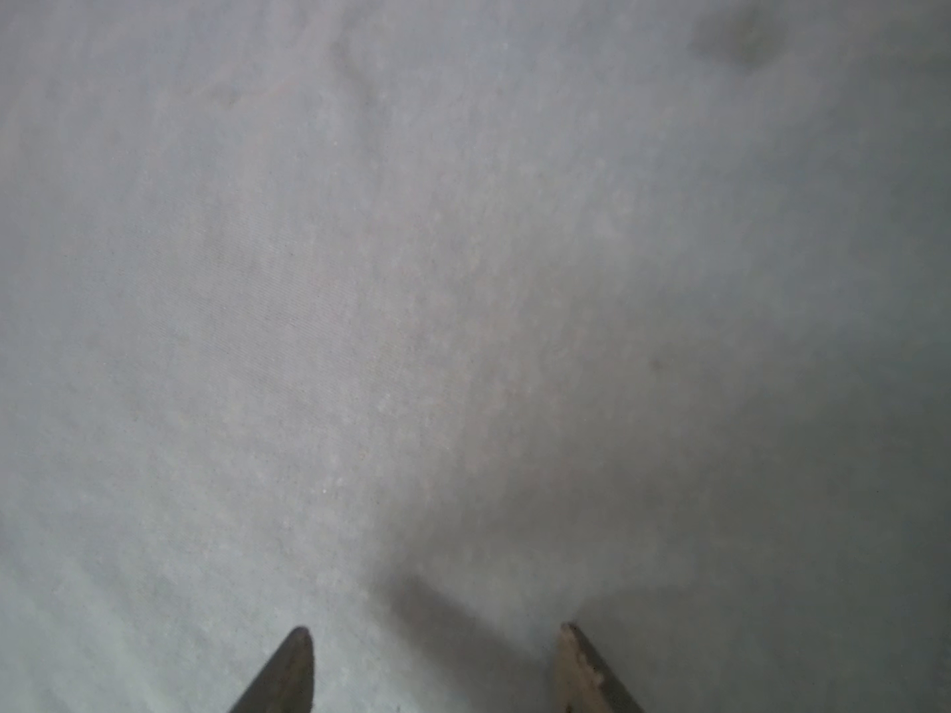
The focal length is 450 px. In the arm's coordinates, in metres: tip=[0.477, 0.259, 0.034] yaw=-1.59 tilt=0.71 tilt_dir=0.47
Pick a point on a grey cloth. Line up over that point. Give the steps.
Grey cloth: pixel (428, 327)
Where the gripper would land: (448, 630)
Offset right in the picture ≈ -0.004 m
Offset up in the picture ≈ 0.069 m
Picture right, in the arm's axes = (cos(yaw), sin(yaw)) = (cos(-1.59), sin(-1.59)) = (-0.019, -1.000)
Picture up, in the arm's axes = (-sin(yaw), cos(yaw)) = (1.000, -0.019)
Move = offset right × picture right + offset up × picture up = -0.004 × (-0.019, -1.000) + 0.069 × (1.000, -0.019) = (0.069, 0.003) m
New position = tip + move = (0.477, 0.259) + (0.069, 0.003) = (0.546, 0.262) m
Distance to move = √(0.069² + 0.003²) = 0.069 m
Lined up already (within 0.02 m)? 0.069 ≥ 0.02, so no
